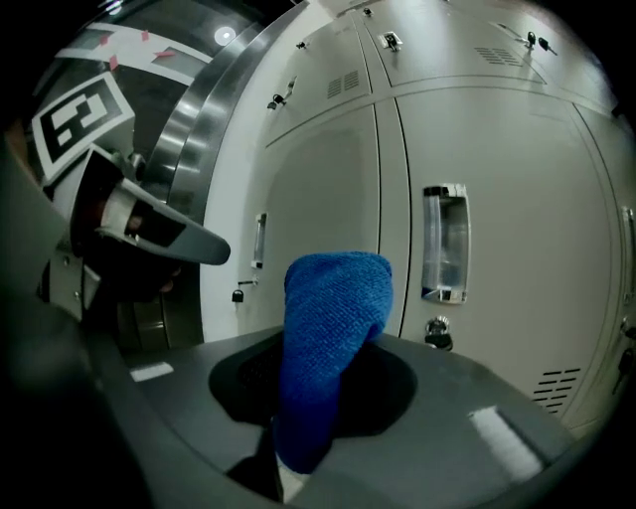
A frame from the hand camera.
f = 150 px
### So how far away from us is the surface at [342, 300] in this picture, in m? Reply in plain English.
From the lens, the surface at [342, 300] is about 0.065 meters away.

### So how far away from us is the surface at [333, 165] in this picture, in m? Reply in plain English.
From the lens, the surface at [333, 165] is about 0.189 meters away.

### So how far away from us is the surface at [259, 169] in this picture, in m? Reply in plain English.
From the lens, the surface at [259, 169] is about 0.315 meters away.

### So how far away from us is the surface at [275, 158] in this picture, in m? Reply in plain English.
From the lens, the surface at [275, 158] is about 0.278 meters away.

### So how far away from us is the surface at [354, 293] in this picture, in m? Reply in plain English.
From the lens, the surface at [354, 293] is about 0.065 meters away.

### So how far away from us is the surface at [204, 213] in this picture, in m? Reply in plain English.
From the lens, the surface at [204, 213] is about 0.261 meters away.

